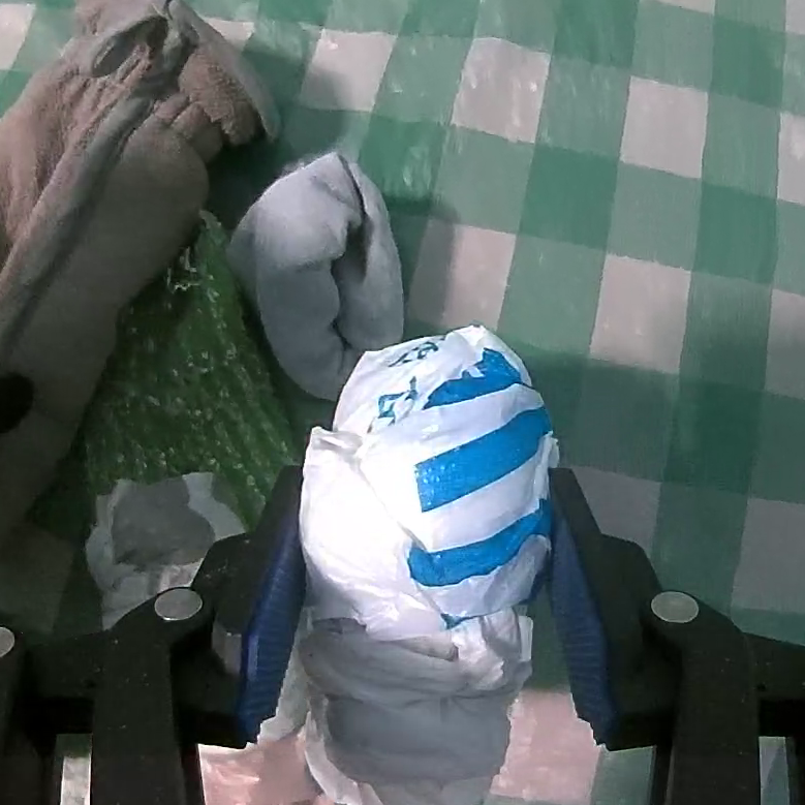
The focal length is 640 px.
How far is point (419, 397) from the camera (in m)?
0.10
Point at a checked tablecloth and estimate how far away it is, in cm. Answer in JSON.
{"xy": [763, 235], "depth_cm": 19.4}
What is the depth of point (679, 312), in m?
0.19
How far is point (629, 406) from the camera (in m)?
0.19
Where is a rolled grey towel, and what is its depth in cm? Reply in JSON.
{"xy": [329, 268], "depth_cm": 16.2}
